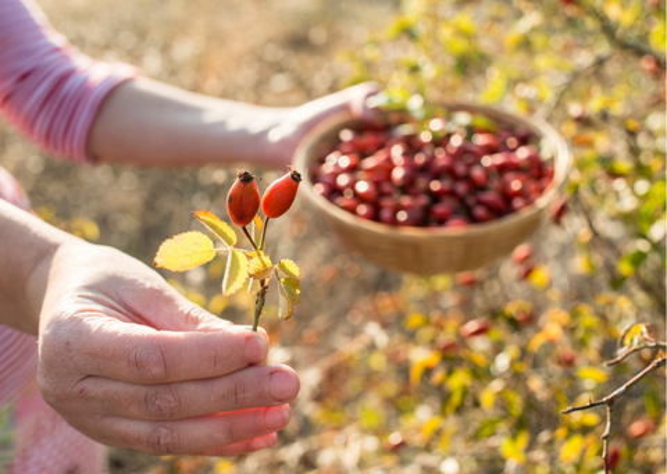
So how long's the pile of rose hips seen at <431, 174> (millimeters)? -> 201 millimeters end to end.
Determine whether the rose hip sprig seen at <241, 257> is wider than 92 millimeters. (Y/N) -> N
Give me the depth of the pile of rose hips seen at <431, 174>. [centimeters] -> I'd say 63.1 centimeters.
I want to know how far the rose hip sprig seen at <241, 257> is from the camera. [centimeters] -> Roughly 32.2 centimeters from the viewpoint.
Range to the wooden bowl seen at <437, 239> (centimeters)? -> About 55.2 centimeters.
